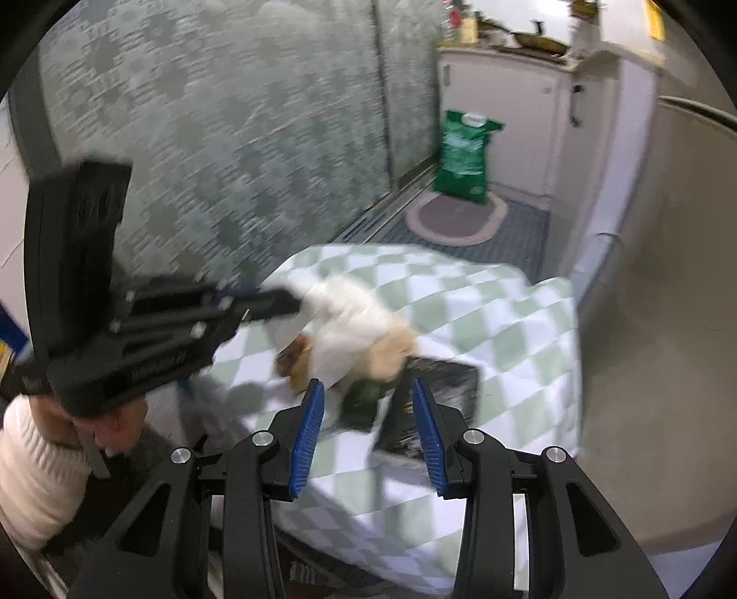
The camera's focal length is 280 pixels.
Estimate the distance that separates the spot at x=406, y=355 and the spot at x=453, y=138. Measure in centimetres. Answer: Straight line: 124.4 cm.
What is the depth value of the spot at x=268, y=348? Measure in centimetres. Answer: 22.9 cm.
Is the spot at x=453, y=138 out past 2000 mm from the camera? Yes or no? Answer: no
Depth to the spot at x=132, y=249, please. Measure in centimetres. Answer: Roughly 35.6 cm.
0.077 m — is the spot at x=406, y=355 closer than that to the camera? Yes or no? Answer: no
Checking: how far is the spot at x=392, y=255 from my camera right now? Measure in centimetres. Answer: Close to 29.8 cm.
